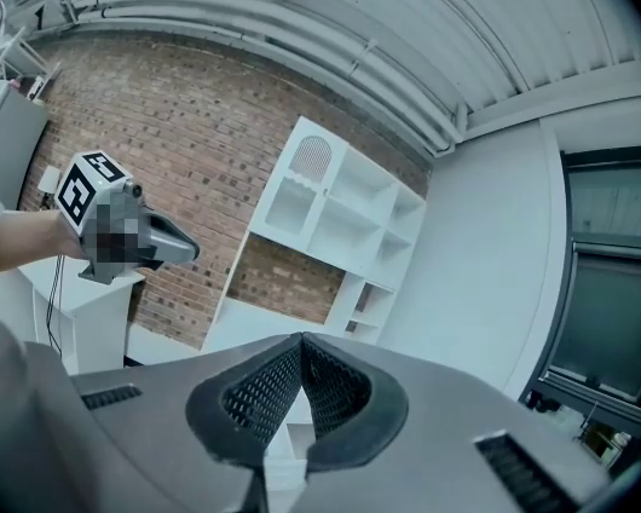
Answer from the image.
distance camera point x=243, y=295
About 1.07m
From point x=460, y=203, how far is point x=420, y=184?
About 0.39m
Which lies at the greater depth: point x=420, y=184 or point x=440, y=278?
Point x=420, y=184
So how much further back is point x=431, y=257 than point x=460, y=282, then?
About 0.22m
